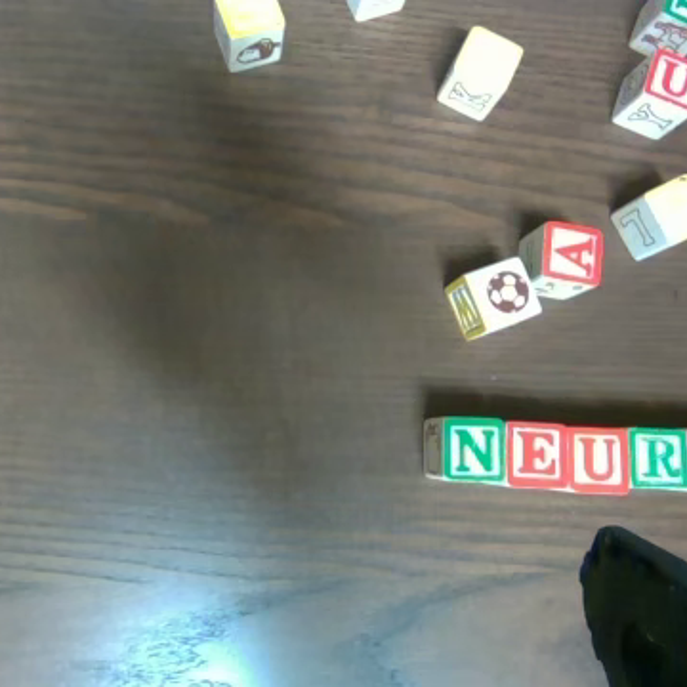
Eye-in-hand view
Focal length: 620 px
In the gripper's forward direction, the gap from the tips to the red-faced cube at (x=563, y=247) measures 225 millimetres.
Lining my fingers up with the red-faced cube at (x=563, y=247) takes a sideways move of 143 millimetres right.
